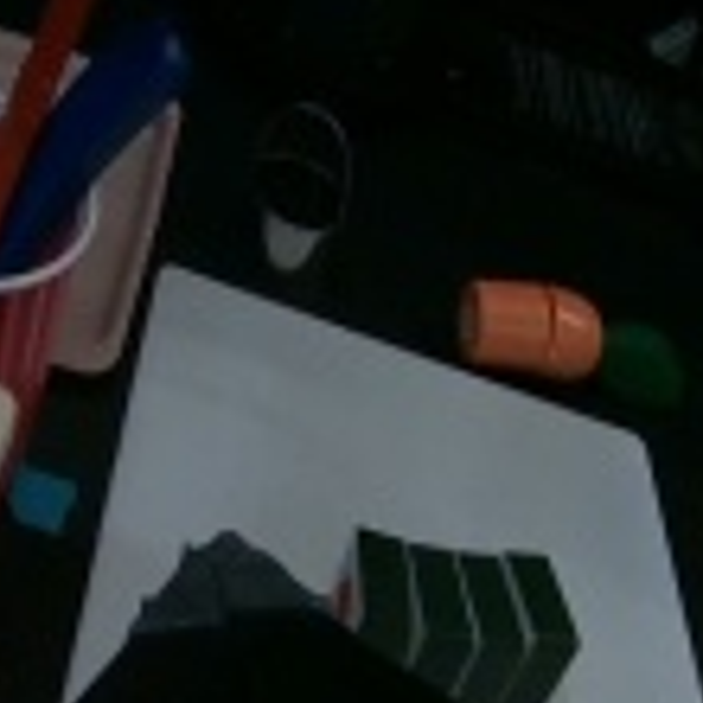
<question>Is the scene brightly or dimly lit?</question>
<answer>Dimly lit.</answer>
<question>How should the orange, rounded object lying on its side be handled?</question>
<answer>It should be grasped securely across its rounded body, as it may roll if pushed.</answer>
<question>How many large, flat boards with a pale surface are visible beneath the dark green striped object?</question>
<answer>There is one such board.</answer>
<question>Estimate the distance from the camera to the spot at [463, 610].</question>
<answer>Approximately 15.5 in</answer>
